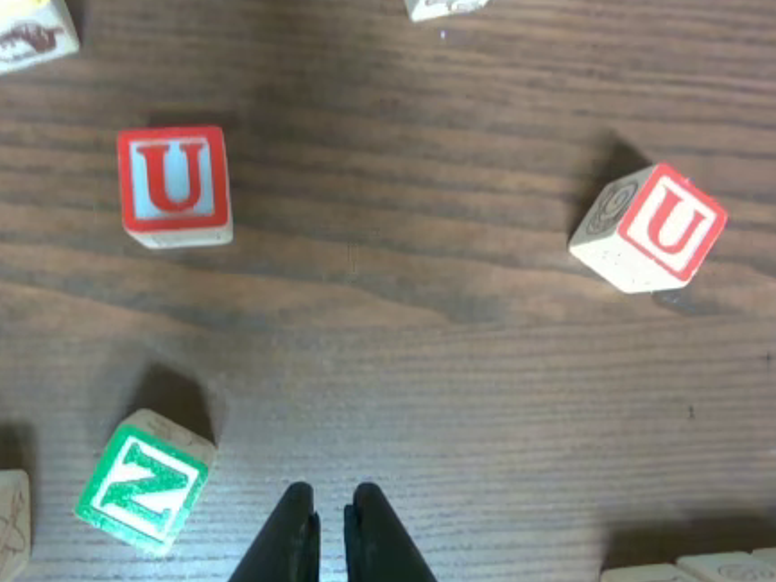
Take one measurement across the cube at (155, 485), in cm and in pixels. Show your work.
Physical size ~ 2.9 cm
Endpoints: (102, 458), (193, 505)
Size in pixels = sqrt((193 - 102)**2 + (505 - 458)**2) = 102 px
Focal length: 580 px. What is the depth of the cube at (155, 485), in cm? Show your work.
Depth = focal length * physical size / size in pixels = 580 * 2.9 / 102 = 16.5 cm
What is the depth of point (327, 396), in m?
0.200
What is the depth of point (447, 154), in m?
0.208
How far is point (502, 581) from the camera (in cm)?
20.6
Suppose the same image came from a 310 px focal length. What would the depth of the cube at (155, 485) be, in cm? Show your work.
Depth = focal length * physical size / size in pixels = 310 * 2.9 / 102 = 8.8 cm
